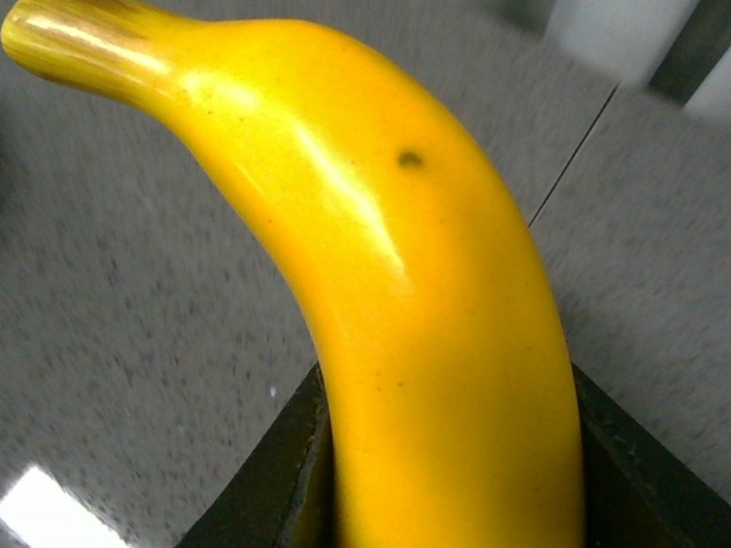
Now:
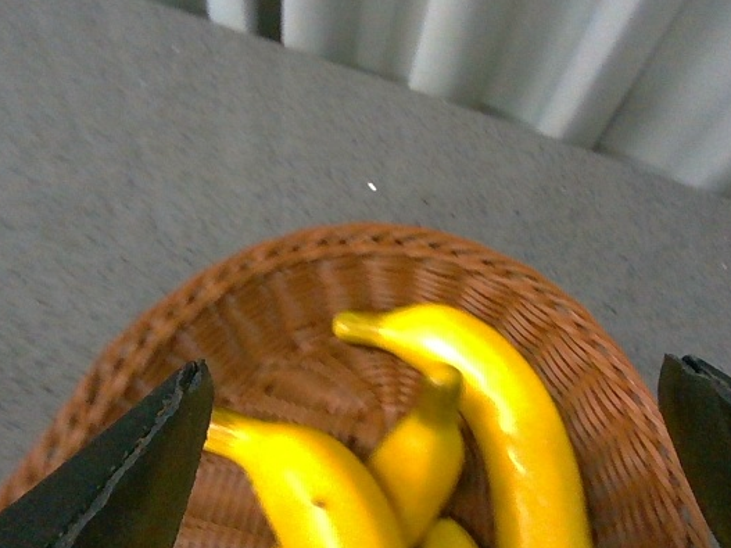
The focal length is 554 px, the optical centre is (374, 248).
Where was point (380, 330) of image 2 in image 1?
out of view
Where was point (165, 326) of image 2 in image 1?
out of view
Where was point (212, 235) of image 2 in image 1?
hidden
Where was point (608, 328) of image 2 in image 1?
out of view
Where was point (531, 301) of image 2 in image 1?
out of view
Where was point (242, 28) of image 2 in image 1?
[624, 75]
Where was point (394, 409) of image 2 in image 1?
out of view
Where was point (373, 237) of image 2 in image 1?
out of view
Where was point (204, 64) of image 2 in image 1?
[575, 143]
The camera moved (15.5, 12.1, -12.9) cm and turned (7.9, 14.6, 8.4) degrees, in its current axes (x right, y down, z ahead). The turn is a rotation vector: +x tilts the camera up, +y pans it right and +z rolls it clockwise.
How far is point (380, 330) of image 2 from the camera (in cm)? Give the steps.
In image 1: out of view, so can't triangulate
Estimated depth ≈ 27.4 cm
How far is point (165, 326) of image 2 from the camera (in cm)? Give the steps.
In image 1: out of view, so can't triangulate
Estimated depth ≈ 23.2 cm
